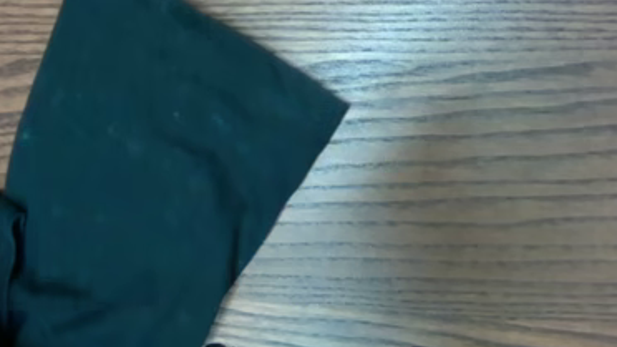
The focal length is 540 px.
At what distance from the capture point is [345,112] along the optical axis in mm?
249

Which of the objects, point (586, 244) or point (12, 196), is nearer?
point (586, 244)

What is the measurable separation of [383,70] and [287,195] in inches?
2.91

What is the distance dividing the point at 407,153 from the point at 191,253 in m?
0.118

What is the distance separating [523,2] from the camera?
22.9cm

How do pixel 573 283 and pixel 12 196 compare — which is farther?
pixel 12 196

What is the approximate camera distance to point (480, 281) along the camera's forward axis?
250 millimetres

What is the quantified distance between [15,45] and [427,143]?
0.211m

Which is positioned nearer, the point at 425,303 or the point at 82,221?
the point at 425,303

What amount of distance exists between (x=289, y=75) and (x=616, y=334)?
0.626 feet

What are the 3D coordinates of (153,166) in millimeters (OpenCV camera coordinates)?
(-77, -3, 270)

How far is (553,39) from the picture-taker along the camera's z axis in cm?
22.9

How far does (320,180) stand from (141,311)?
11.9 cm

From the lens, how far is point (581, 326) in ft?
0.801

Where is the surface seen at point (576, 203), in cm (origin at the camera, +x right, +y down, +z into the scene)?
(11.9, 1.3, 23.7)

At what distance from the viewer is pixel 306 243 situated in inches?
10.31

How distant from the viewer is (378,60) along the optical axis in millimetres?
243

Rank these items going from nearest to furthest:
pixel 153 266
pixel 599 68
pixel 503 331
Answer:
pixel 599 68
pixel 503 331
pixel 153 266

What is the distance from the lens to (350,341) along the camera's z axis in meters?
0.265

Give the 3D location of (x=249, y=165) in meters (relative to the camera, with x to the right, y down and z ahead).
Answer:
(-0.028, -0.004, 0.261)

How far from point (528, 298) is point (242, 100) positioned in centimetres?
16.2

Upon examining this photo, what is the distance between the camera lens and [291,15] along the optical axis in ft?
0.811

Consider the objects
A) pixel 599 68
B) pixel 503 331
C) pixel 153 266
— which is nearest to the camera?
pixel 599 68
